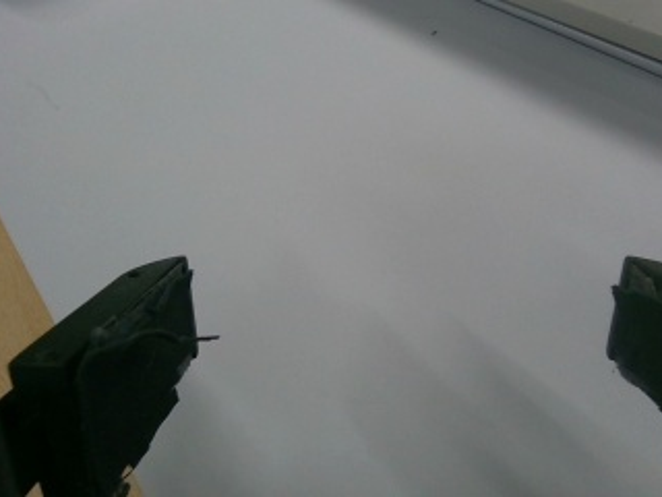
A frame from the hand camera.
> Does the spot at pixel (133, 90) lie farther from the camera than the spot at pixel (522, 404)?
Yep.
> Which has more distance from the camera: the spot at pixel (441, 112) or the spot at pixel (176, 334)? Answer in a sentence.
Of the spot at pixel (176, 334) and the spot at pixel (441, 112), the more distant from the viewpoint is the spot at pixel (441, 112).
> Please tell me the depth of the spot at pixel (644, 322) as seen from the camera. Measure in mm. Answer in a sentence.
The spot at pixel (644, 322) lies at roughly 76 millimeters from the camera.
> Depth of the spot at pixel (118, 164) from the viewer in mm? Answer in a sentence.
The range from the camera to the spot at pixel (118, 164) is 204 millimeters.
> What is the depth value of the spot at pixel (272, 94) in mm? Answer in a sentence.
From the viewpoint of this photo, the spot at pixel (272, 94) is 214 millimeters away.
